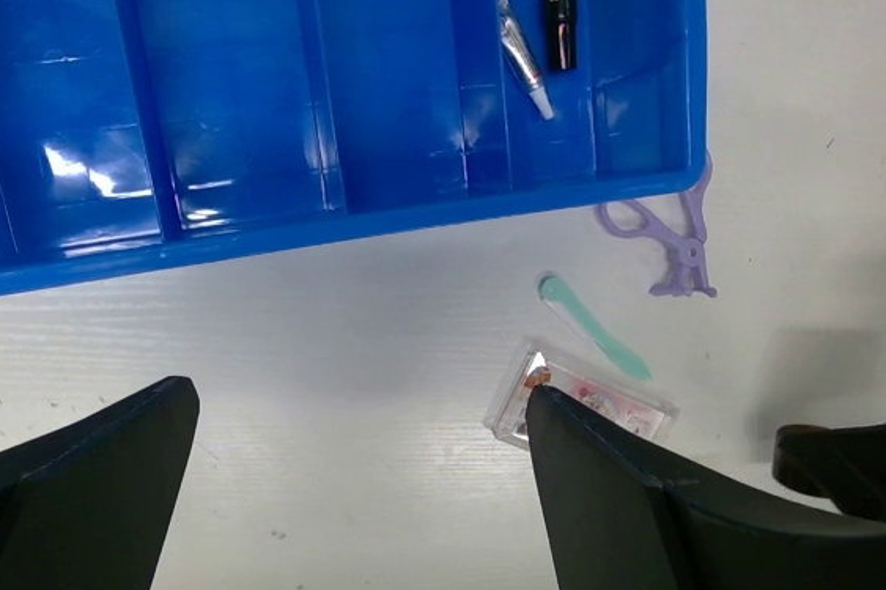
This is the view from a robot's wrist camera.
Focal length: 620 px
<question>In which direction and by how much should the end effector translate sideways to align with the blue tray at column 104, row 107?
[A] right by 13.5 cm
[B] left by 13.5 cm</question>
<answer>[B]</answer>
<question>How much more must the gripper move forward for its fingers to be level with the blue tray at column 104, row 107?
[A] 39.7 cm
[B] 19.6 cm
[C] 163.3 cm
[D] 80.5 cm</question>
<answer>[B]</answer>
